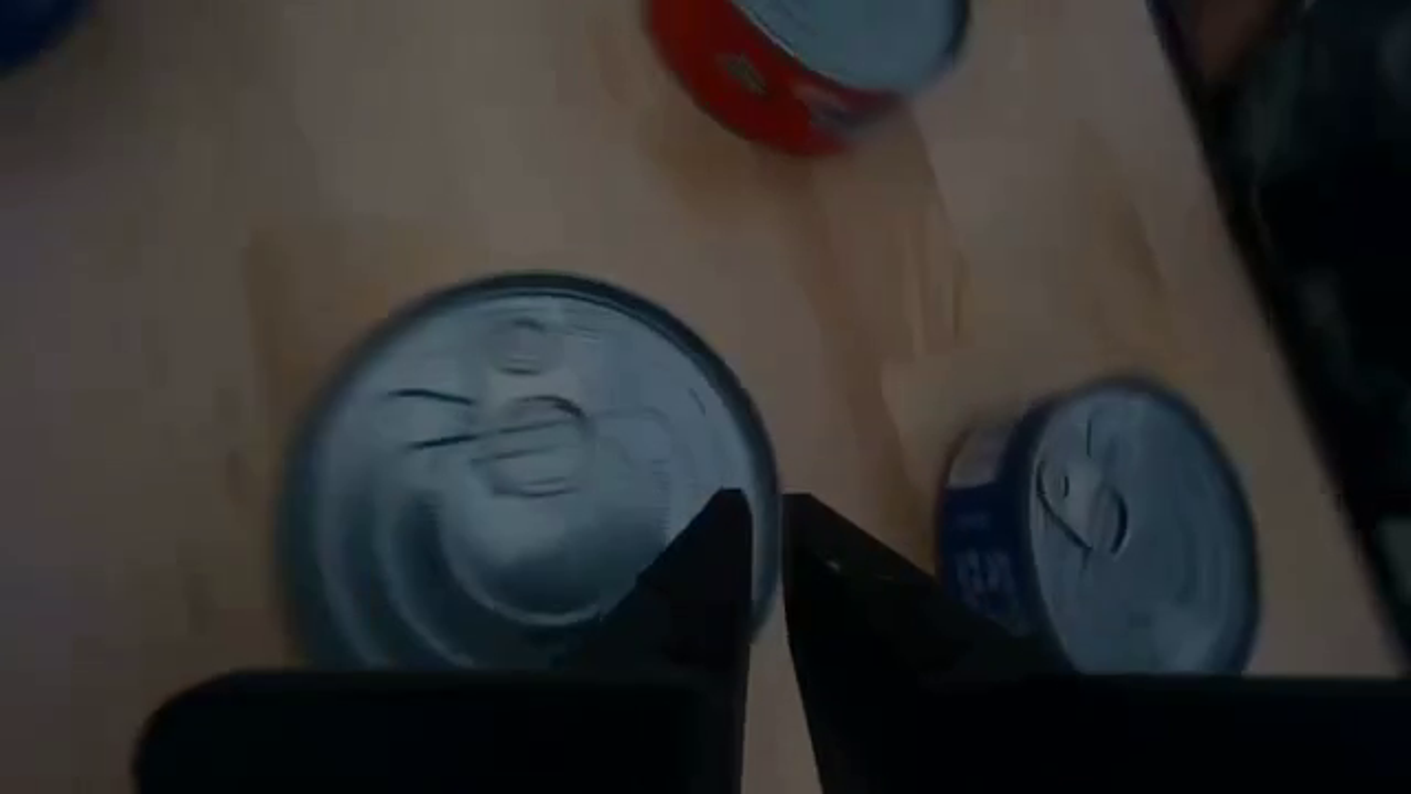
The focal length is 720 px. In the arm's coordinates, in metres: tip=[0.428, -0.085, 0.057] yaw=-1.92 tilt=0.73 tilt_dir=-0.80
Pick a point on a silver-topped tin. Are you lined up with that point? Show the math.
Silver-topped tin: at (530, 462)
Spot straight below the gripper: (666, 556)
Error right in the image ≈ -0.035 m
Error up in the image ≈ 0.013 m
Image right, in the arm's axes = (cos(yaw), sin(yaw)) = (cos(-1.92), sin(-1.92)) = (-0.342, -0.940)
Image up, in the arm's axes = (-sin(yaw), cos(yaw)) = (0.940, -0.342)
Move = error right × image right + error up × image up = -0.035 × (-0.342, -0.940) + 0.013 × (0.940, -0.342) = (0.024, 0.028) m
New position = tip + move = (0.428, -0.085) + (0.024, 0.028) = (0.452, -0.057) m
Length of the move = √(0.024² + 0.028²) = 0.037 m
Lined up (within 0.02 m)? 0.037 ≥ 0.02, so no
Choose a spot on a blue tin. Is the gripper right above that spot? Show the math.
Blue tin: at (1114, 519)
Spot straight below the gripper: (666, 556)
Error right in the image ≈ 0.117 m
Error up in the image ≈ 0.011 m
Image right, in the arm's axes = (cos(yaw), sin(yaw)) = (cos(-1.92), sin(-1.92)) = (-0.342, -0.940)
Image up, in the arm's axes = (-sin(yaw), cos(yaw)) = (0.940, -0.342)
Move = error right × image right + error up × image up = 0.117 × (-0.342, -0.940) + 0.011 × (0.940, -0.342) = (-0.030, -0.114) m
New position = tip + move = (0.428, -0.085) + (-0.030, -0.114) = (0.398, -0.199) m
Length of the move = √((-0.030)² + (-0.114)²) = 0.118 m
Lined up (within 0.02 m)? 0.118 ≥ 0.02, so no
